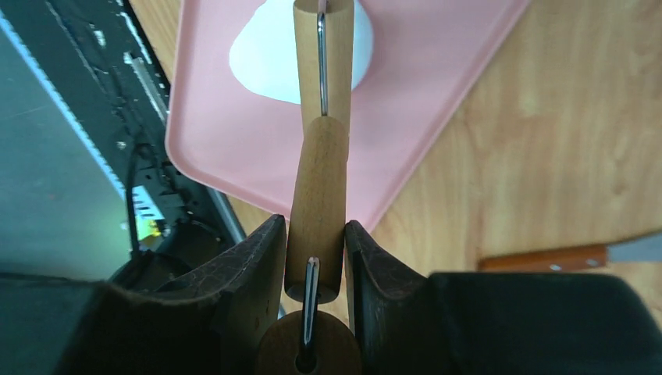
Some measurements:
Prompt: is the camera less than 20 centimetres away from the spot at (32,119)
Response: No

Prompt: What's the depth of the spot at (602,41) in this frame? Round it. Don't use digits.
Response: Twenty-two centimetres

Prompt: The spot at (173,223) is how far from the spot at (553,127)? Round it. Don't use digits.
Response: Thirty-nine centimetres

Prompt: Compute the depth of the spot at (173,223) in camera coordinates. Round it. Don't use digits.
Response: Thirty-nine centimetres

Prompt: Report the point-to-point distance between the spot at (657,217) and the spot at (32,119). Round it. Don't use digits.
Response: Sixty-two centimetres

